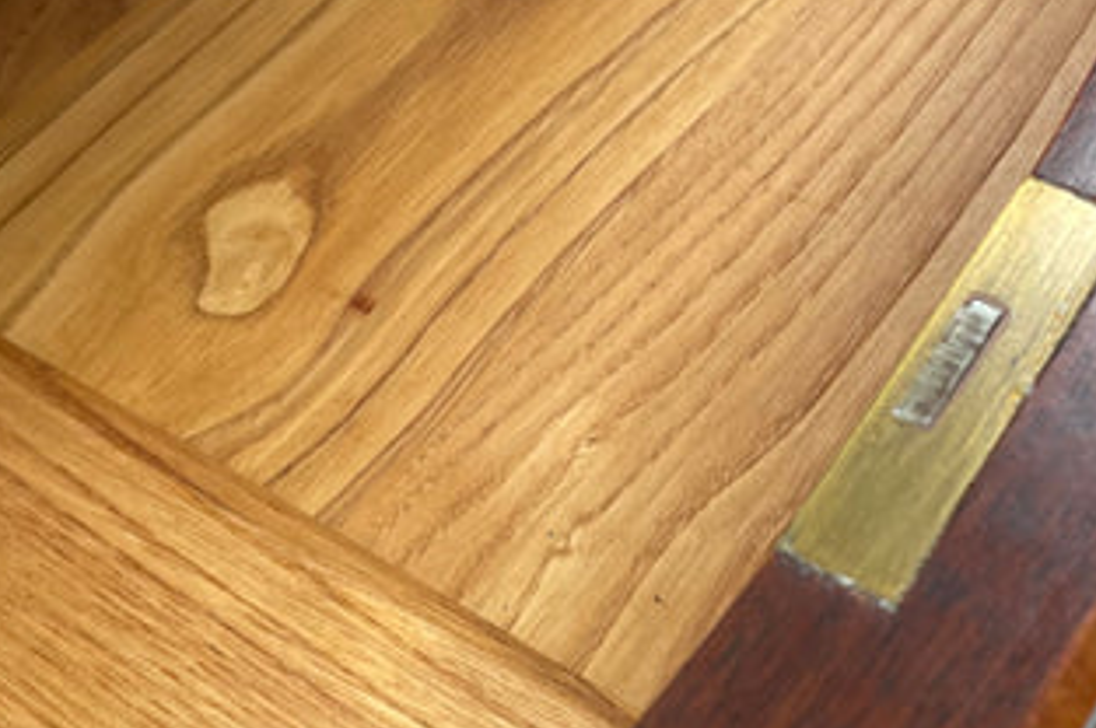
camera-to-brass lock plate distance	17.3 inches
